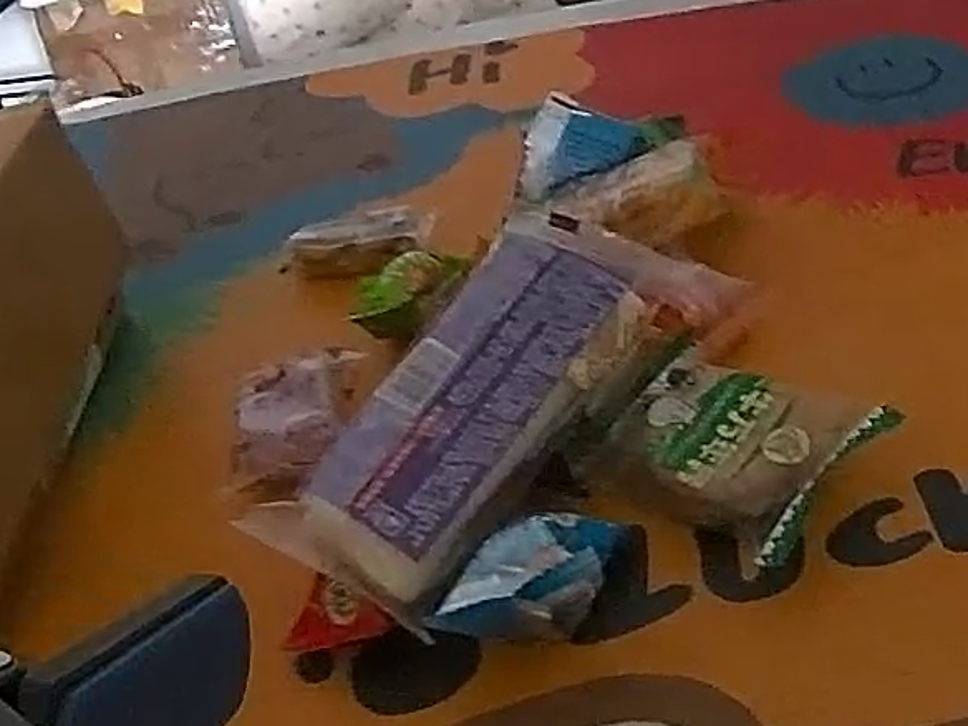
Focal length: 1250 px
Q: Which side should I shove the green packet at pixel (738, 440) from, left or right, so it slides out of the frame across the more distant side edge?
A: Right.
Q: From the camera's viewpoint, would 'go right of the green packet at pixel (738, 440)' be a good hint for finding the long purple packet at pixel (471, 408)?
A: No.
